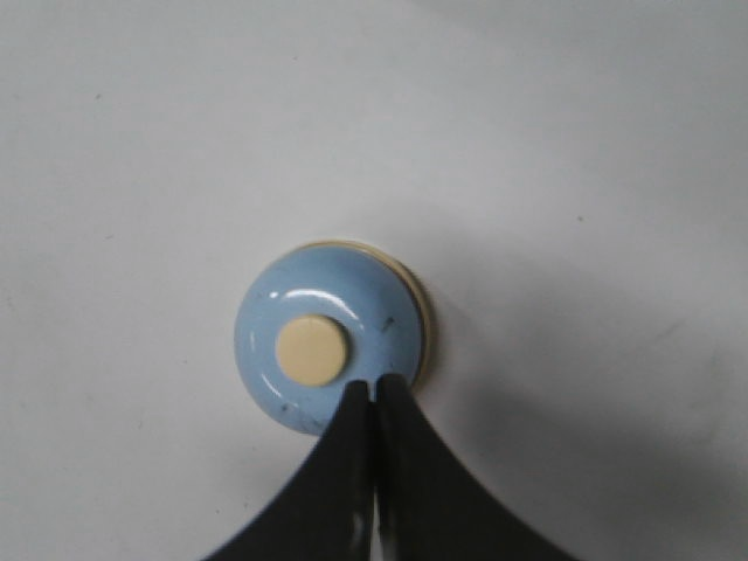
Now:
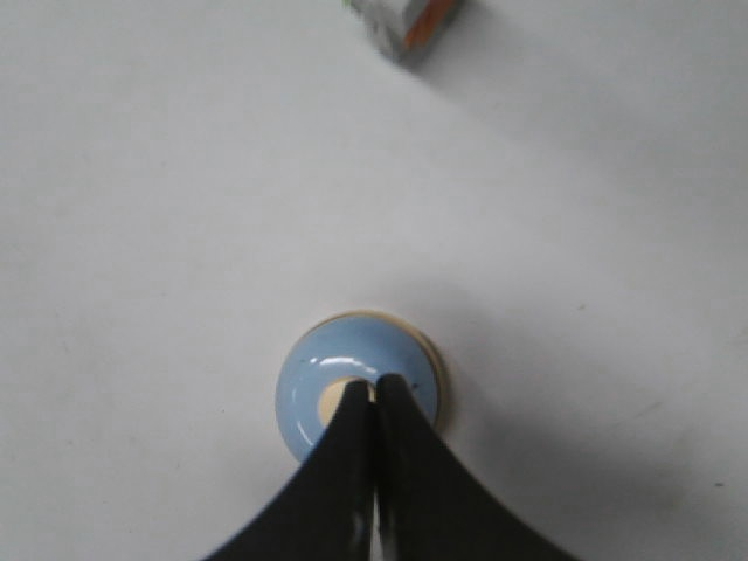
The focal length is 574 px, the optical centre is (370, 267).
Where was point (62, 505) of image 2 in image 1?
[22, 476]
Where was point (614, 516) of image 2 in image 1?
[625, 448]
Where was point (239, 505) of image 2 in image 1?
[212, 463]
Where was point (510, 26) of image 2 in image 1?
out of view
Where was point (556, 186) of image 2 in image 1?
[545, 82]
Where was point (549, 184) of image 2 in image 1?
[536, 80]
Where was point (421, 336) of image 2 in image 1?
[399, 264]
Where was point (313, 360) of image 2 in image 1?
[273, 295]
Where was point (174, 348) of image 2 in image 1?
[127, 299]
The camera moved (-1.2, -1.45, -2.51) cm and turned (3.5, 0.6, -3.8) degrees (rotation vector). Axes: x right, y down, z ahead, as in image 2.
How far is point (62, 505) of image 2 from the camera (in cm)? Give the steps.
In image 1: (22, 476)
Lens distortion: small
Corrected for the turn = (22, 476) rotated by (-3.5, -0.6, 3.8) degrees = (-9, 493)
Parallax in x = -9 - 62 = -71 px
Pixels from centre = -9 - 370 = -379 px
Depth = (focal length · move right - pixels from centre · move ahead) / parallax = (574 · (-1.2) - (-379) · (-2.51)) / (-71) = (-688.8 - 951.29) / (-71) = -1640.09 / (-71) = 23.1 cm
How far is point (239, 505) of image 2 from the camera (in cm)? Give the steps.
In image 1: (212, 463)
Lens distortion: small
Corrected for the turn = (212, 463) rotated by (-3.5, -0.6, 3.8) degrees = (188, 492)
Parallax in x = 188 - 239 = -51 px
Pixels from centre = 188 - 370 = -182 px
Depth = (focal length · move right - pixels from centre · move ahead) / parallax = (574 · (-1.2) - (-182) · (-2.51)) / (-51) = (-688.8 - 456.82) / (-51) = -1145.62 / (-51) = 22.5 cm
